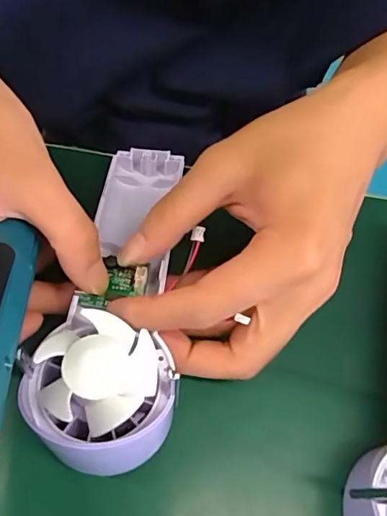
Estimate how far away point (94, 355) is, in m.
0.216
